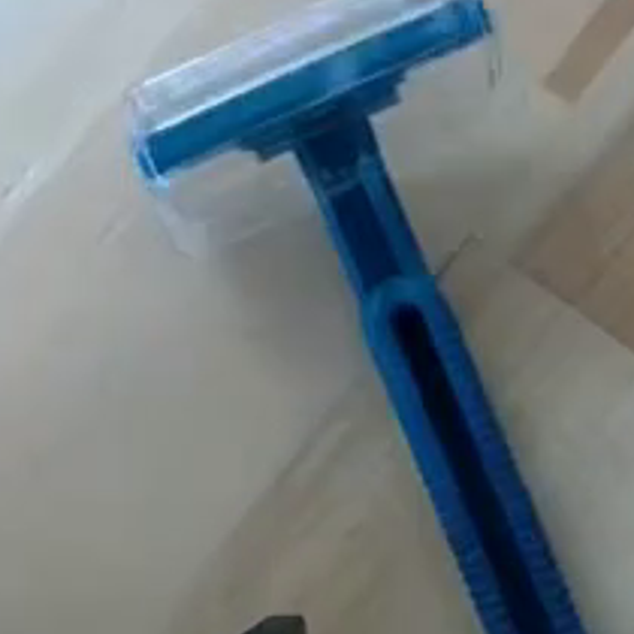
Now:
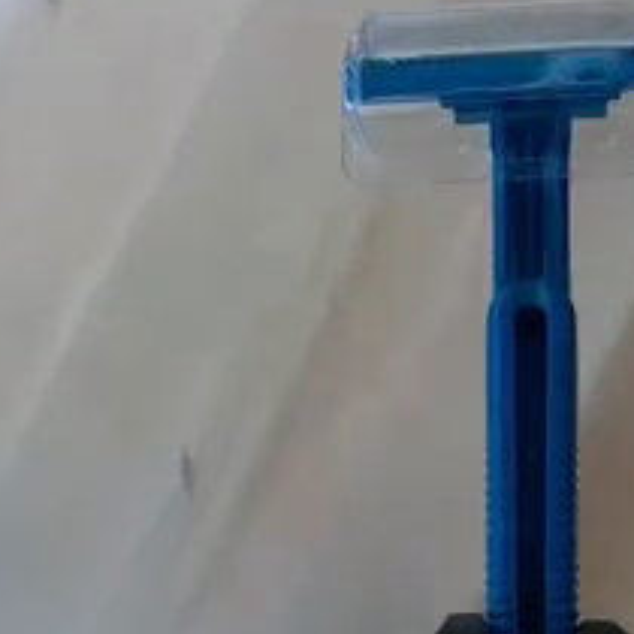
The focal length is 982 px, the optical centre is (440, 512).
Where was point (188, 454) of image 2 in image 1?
out of view
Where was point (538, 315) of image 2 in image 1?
moved
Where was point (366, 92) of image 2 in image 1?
moved
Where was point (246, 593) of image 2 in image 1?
out of view
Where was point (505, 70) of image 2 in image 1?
moved
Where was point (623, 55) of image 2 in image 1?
moved
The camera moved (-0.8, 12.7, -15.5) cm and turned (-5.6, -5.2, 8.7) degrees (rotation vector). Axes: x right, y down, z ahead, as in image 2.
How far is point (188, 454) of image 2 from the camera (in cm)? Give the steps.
Same point in image 1: out of view, so can't triangulate
Estimated depth ≈ 27.1 cm
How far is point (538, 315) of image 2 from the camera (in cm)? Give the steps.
Same point in image 1: it moved, so can't triangulate
Estimated depth ≈ 10.2 cm
